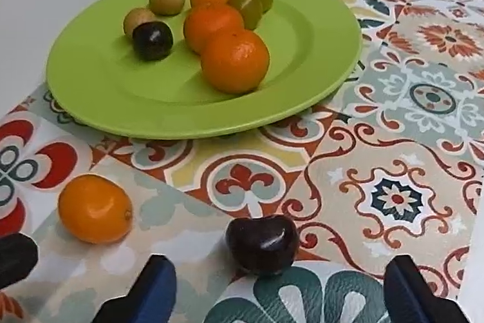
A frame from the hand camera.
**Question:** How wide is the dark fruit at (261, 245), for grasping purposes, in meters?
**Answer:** Somewhere near 0.027 m.

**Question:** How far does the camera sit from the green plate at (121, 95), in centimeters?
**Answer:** I'd say 22.3 cm.

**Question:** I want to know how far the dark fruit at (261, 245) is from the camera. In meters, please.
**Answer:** About 0.148 m from the camera.

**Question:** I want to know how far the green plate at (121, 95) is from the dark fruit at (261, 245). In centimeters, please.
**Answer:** approx 13.5 cm

